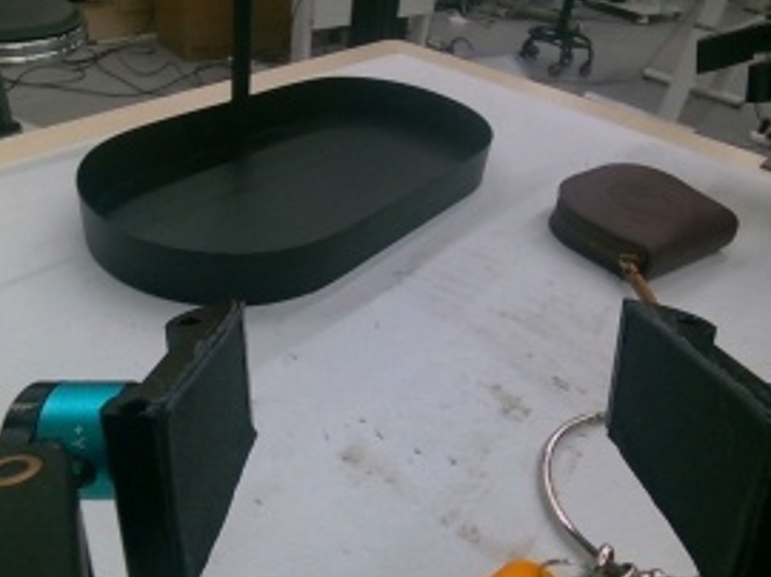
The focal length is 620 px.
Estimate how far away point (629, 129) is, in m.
0.58
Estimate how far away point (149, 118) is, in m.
0.47
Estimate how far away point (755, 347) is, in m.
0.33
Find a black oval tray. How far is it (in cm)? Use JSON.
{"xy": [252, 192], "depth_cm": 37.8}
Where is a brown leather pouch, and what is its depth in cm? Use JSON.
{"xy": [632, 218], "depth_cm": 36.4}
